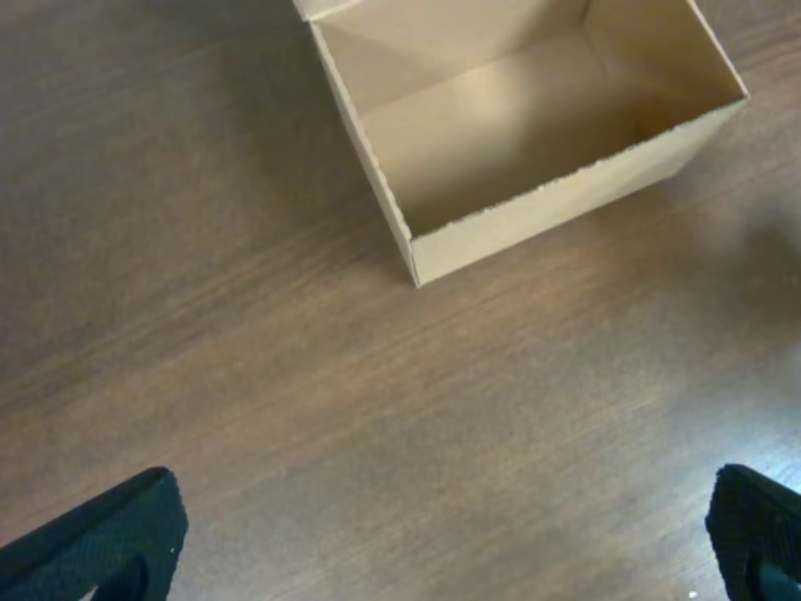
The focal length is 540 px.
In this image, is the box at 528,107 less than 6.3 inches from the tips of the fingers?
No
